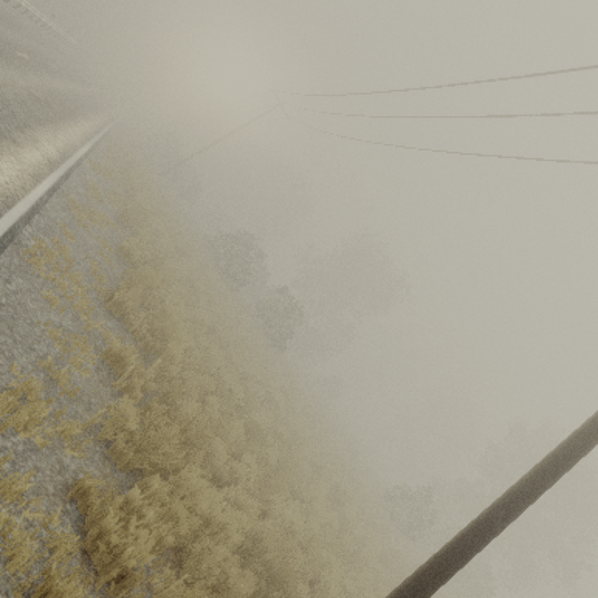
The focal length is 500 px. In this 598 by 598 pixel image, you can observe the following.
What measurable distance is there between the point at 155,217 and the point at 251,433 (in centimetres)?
1271

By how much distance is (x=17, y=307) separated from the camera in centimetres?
691

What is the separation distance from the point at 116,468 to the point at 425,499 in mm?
24623

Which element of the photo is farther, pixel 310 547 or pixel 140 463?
pixel 310 547

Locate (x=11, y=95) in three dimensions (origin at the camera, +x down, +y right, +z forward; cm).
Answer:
(-517, -709, 1310)

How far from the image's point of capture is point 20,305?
701cm

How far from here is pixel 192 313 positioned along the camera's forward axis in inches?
644

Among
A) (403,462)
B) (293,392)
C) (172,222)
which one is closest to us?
(293,392)

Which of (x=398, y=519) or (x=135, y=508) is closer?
(x=135, y=508)

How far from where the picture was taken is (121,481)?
21.0 ft

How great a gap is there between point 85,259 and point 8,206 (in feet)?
8.12

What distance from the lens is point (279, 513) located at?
10.3 metres

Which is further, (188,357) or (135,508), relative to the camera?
(188,357)

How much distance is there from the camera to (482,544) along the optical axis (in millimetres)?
5305

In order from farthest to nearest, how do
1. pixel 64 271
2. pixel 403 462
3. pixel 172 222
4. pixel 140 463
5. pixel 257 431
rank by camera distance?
pixel 403 462
pixel 172 222
pixel 257 431
pixel 64 271
pixel 140 463

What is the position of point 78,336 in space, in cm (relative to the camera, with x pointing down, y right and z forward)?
(49, -309, 772)

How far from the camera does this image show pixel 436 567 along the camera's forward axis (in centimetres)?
532

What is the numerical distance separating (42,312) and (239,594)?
14.9ft
